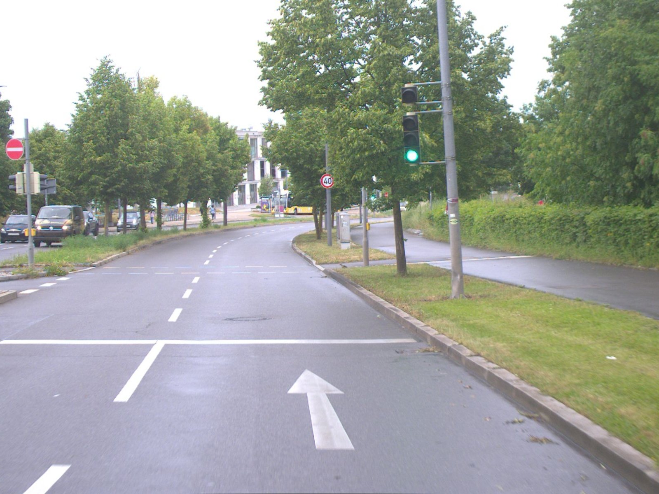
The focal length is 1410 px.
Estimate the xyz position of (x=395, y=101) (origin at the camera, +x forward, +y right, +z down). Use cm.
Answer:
(2966, 138, -305)

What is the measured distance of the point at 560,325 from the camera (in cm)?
1668

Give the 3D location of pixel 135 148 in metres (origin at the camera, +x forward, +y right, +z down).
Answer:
(58.88, -8.12, -4.07)

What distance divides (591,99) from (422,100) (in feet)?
35.7

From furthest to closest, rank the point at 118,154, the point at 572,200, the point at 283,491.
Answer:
the point at 118,154 → the point at 572,200 → the point at 283,491

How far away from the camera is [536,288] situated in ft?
75.1

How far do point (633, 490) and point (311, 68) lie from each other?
76.6 ft

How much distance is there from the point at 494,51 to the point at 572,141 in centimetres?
963

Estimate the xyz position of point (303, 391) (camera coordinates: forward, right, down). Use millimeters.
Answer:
(11722, -214, 1194)

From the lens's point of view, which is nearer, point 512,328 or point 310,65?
point 512,328

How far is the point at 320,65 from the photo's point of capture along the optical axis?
30293 mm

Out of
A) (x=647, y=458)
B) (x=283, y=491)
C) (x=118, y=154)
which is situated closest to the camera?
(x=283, y=491)

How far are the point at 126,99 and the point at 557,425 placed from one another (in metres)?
51.1

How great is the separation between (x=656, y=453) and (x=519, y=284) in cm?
1606

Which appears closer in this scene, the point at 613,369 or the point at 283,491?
the point at 283,491

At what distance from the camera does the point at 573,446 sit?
9167 mm

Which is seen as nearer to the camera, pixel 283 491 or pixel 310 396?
pixel 283 491

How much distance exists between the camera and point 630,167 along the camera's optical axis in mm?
37302

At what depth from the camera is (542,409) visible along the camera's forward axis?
35.0 ft

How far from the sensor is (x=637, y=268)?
2764 cm

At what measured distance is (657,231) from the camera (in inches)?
1205

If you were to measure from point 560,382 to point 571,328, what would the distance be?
4.64 meters

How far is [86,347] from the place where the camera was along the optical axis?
15.3 m
